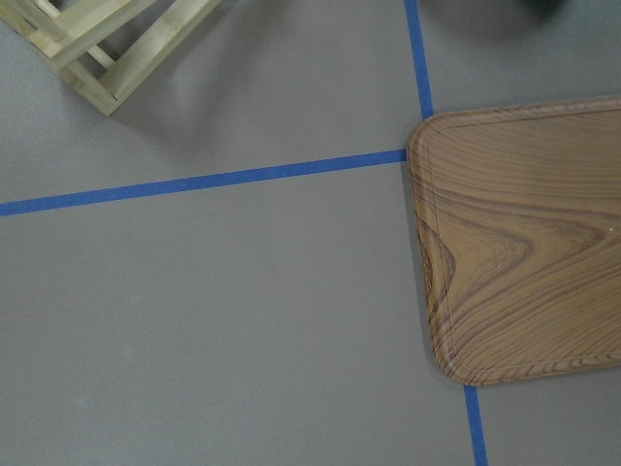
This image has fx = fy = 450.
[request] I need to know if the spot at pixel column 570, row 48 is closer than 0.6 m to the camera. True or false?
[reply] True.
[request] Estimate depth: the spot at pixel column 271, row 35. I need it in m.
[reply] 0.366 m.
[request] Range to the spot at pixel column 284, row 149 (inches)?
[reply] 14.3 in.
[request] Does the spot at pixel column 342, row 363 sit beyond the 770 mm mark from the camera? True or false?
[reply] False.
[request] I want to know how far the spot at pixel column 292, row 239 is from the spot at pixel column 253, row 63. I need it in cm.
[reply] 14.5 cm.
